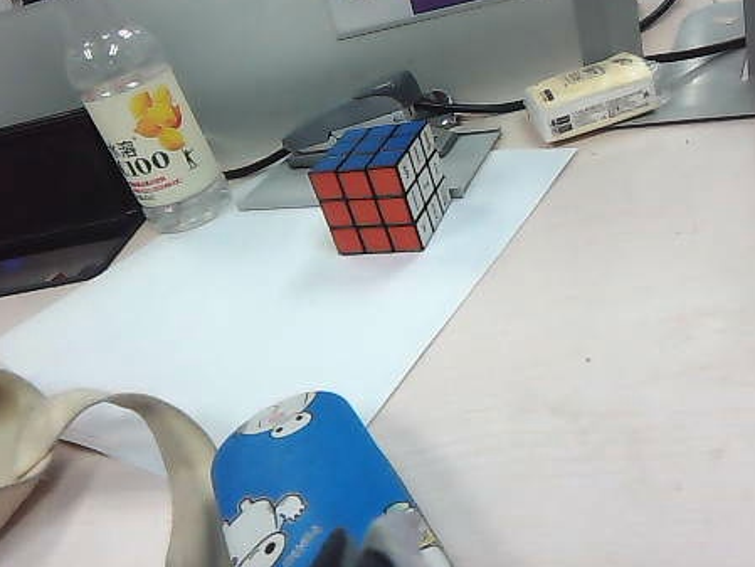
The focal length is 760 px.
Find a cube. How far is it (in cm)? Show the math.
Pixel: (380, 190)
Edges: (318, 197), (444, 183)
Apparent size = √((444 - 318)² + (197 - 183)²) = 127 px
True size ≈ 7.8 cm
Distance from the camera = focal length · true size / apparent size = 760 · 7.8 / 127 = 46.7 cm
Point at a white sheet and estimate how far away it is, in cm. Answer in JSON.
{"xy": [239, 313], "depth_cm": 43.9}
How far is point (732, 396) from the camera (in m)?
0.29
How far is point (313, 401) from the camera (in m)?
0.31
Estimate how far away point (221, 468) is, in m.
0.29
